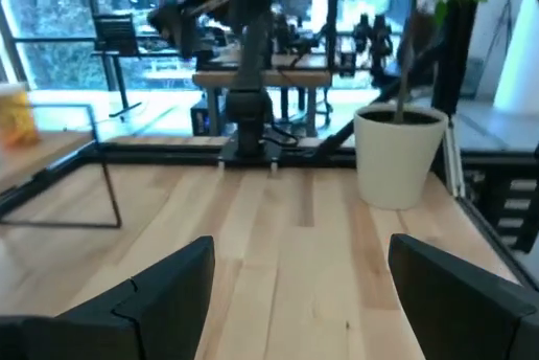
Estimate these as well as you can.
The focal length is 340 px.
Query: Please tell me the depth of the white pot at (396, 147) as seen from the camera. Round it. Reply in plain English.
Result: The white pot appears at a camera distance of 47 cm.
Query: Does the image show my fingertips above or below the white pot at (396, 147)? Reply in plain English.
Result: The fingertips appear below the white pot at (396, 147) in the image.
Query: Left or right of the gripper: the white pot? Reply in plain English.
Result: Relative to my fingers, the white pot is on my right.
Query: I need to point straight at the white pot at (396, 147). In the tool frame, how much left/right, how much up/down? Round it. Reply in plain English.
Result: The in-plane displacement from the gripper axis to the white pot at (396, 147) amounts to 16 cm right and 5 cm down.
